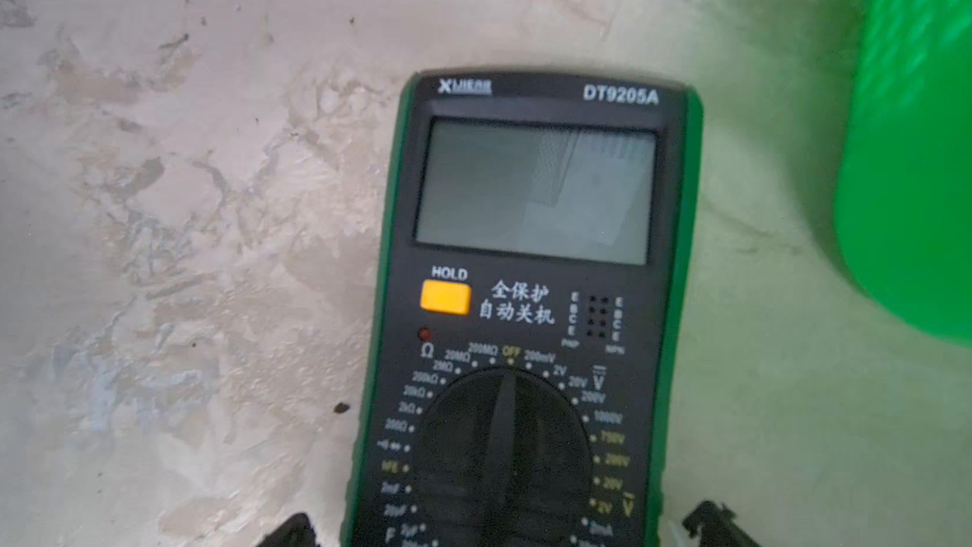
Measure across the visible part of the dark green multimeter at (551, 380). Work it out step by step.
Physical size ≈ 8.0 cm
Edges: (368, 361), (669, 393)
Apparent size = sqrt((669 - 368)^2 + (393 - 361)^2) = 303 px
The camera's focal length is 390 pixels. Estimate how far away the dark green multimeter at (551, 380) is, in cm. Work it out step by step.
Distance = focal length * physical size / apparent size = 390 * 8.0 / 303 = 10.3 cm
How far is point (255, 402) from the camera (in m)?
0.140
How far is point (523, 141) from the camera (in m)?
0.112
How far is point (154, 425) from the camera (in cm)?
14.2
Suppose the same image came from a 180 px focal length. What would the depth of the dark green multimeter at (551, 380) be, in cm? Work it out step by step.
Distance = focal length * physical size / apparent size = 180 * 8.0 / 303 = 4.8 cm
